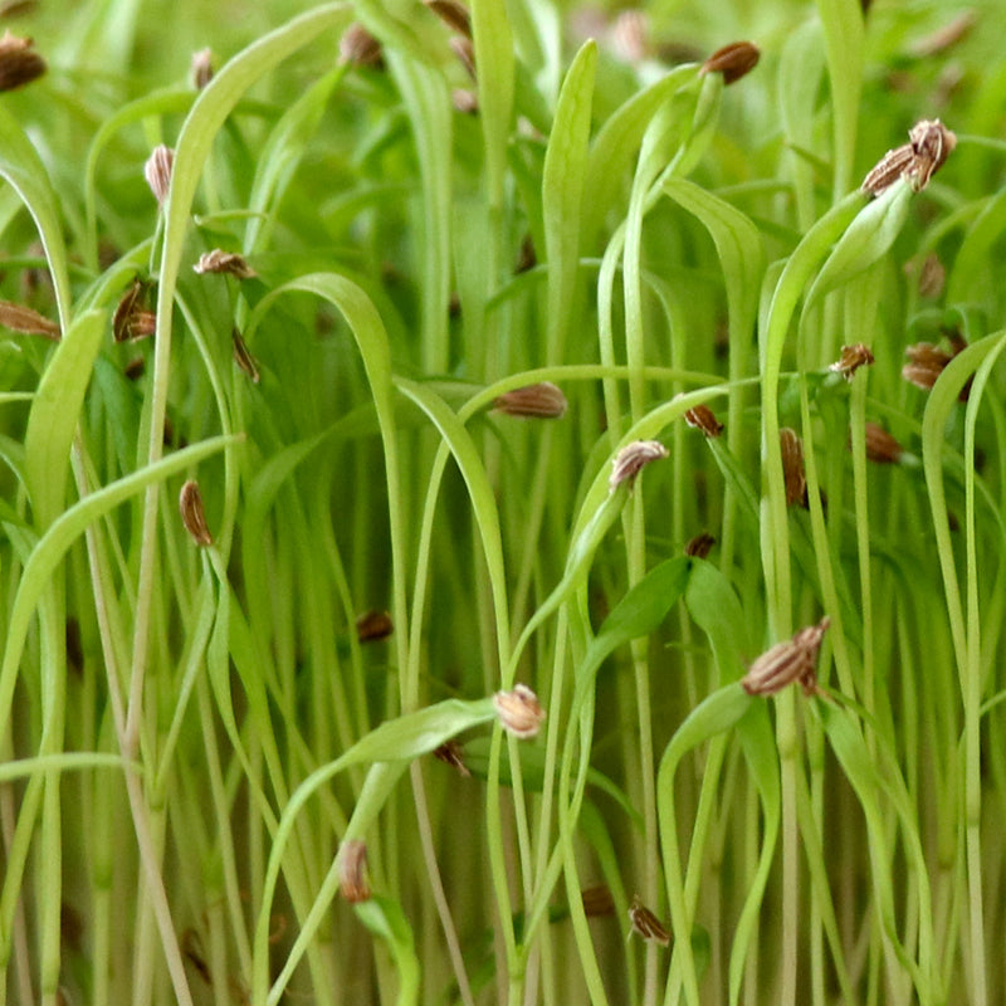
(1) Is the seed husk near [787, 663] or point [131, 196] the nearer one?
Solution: The seed husk near [787, 663]
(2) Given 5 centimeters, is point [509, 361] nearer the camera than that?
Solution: Nope
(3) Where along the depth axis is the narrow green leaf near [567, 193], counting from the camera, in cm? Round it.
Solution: 9 centimeters
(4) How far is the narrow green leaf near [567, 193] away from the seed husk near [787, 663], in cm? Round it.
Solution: 3 centimeters
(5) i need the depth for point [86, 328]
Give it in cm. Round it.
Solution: 8 centimeters
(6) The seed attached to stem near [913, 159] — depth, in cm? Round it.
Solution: 8 centimeters
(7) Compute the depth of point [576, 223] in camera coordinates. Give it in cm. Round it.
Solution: 9 centimeters
